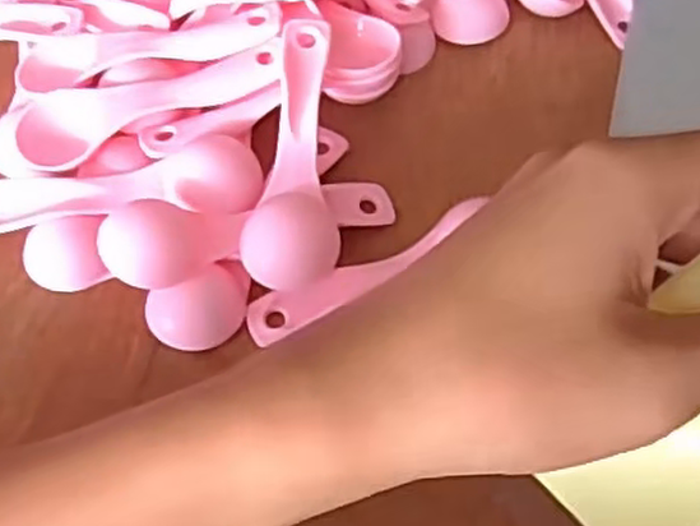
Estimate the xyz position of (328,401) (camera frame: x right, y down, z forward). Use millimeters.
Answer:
(-4, 28, 184)

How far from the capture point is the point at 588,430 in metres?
0.19

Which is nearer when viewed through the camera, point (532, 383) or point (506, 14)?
point (532, 383)

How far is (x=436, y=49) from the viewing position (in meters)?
0.40

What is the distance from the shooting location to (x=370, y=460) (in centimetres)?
18.2

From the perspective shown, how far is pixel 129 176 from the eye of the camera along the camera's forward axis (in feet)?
1.12

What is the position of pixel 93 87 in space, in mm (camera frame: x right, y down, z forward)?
(-104, -71, 357)

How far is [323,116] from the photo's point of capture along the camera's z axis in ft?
1.23

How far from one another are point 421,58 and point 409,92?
1.8 centimetres

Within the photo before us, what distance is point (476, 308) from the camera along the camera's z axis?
7.51 inches

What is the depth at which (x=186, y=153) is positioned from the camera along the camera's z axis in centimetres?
34.5

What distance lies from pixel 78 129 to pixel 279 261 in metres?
0.10

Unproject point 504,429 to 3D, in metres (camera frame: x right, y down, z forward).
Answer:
(0.032, 0.034, 0.186)

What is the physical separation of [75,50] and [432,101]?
0.503 feet

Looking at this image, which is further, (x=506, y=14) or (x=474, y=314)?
(x=506, y=14)

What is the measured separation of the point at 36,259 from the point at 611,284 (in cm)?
22.8

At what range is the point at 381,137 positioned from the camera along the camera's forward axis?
1.225 feet

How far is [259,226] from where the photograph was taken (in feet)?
1.07

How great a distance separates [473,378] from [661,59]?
0.25 m

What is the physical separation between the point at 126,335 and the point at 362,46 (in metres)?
0.15
